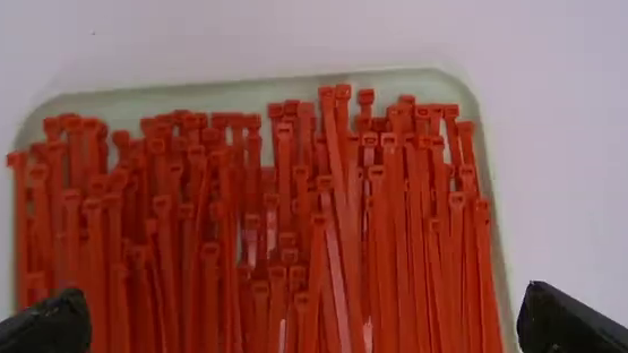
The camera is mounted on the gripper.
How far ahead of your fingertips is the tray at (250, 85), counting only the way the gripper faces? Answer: 17.8 centimetres forward.
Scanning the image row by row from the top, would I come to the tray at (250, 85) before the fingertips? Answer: Yes.
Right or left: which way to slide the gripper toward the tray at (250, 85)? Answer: Hmm, left.
